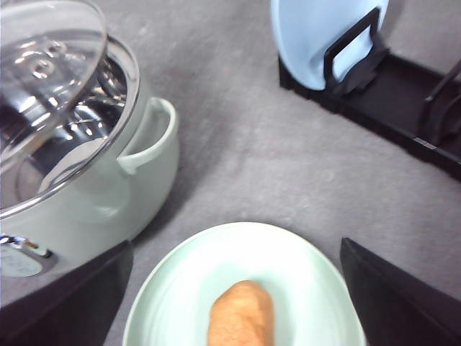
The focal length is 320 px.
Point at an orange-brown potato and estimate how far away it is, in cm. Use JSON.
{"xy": [242, 313], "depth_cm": 25.2}
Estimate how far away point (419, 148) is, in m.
0.352
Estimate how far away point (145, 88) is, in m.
0.306
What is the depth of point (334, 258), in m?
0.319
